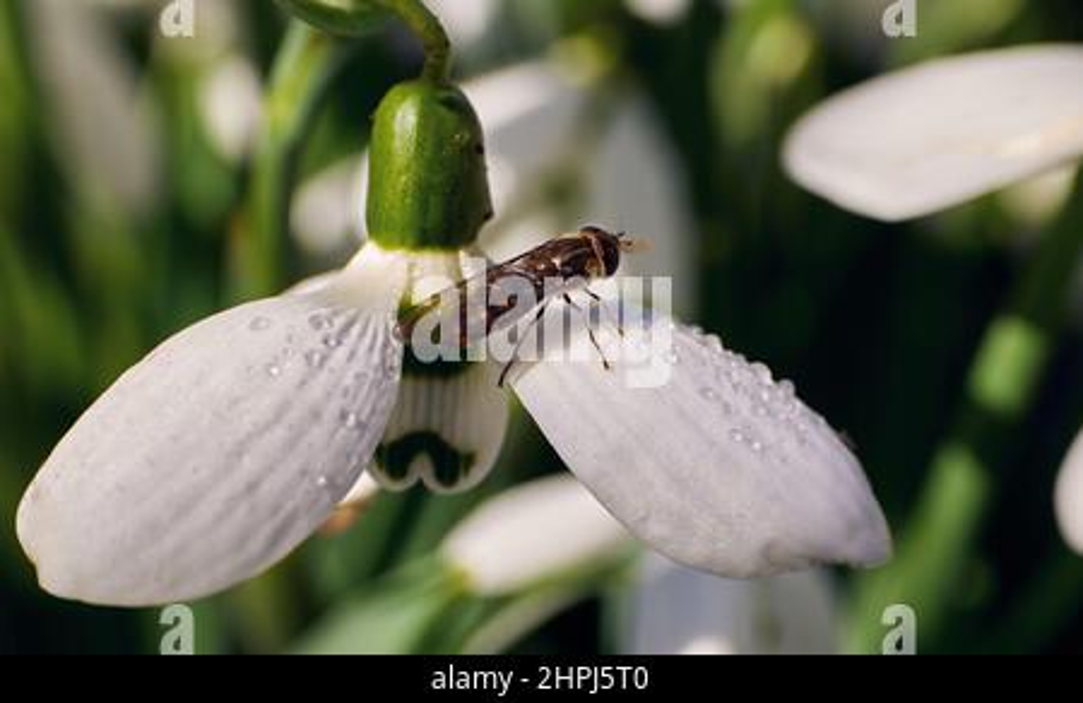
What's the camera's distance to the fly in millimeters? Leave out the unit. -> 125
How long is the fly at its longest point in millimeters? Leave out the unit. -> 10
